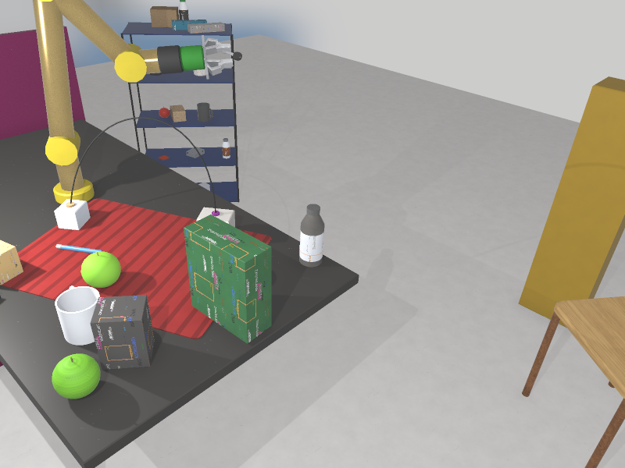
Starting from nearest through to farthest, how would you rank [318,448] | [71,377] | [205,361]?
[71,377], [205,361], [318,448]

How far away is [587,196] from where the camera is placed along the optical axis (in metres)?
2.108

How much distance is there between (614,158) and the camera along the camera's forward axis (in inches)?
78.26

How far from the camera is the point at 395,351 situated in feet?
7.312

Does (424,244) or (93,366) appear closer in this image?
(93,366)

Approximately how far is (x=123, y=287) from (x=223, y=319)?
26.0 cm

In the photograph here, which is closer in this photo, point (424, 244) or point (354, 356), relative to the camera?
point (354, 356)

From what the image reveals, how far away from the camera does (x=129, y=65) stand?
1.273m

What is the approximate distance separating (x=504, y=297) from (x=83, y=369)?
2.163 metres

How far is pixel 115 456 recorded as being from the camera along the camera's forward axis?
5.781ft

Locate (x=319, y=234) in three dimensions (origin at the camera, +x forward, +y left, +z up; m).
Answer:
(1.171, -0.017, -0.001)

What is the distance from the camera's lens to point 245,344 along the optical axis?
0.999 metres

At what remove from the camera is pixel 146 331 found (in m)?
0.918

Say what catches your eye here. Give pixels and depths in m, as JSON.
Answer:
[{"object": "box", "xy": [230, 276], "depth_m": 0.939}, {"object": "mug", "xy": [78, 320], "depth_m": 0.947}, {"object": "bottle", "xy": [312, 237], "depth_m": 1.169}, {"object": "pen", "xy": [77, 249], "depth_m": 1.214}]

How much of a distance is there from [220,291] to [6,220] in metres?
0.707

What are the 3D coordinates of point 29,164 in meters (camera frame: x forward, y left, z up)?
(1.587, 0.861, 0.213)

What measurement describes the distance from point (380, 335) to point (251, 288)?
1.468 m

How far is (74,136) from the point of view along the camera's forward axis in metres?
1.346
